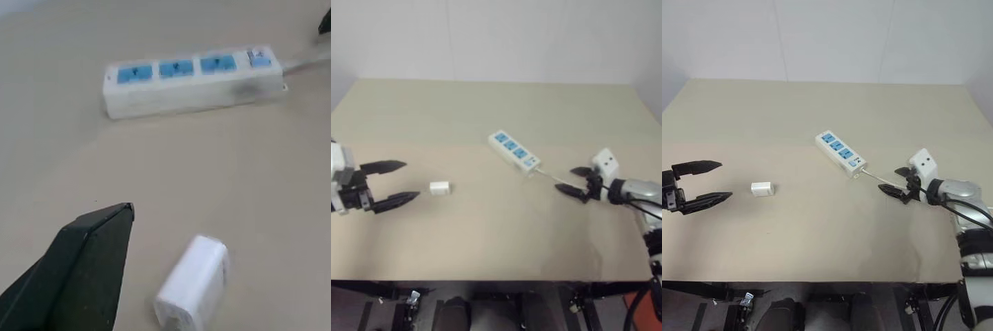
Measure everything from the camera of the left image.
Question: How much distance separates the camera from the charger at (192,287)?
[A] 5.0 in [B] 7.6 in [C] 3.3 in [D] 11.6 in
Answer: B

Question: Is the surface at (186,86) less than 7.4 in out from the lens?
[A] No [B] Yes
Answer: A

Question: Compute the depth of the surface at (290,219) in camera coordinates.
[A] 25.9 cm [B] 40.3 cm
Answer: A

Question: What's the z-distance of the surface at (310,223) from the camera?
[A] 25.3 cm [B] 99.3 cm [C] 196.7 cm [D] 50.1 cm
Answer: A

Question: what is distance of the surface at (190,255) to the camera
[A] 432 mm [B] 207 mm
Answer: B

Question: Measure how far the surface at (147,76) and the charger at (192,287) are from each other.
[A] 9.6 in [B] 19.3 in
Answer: A

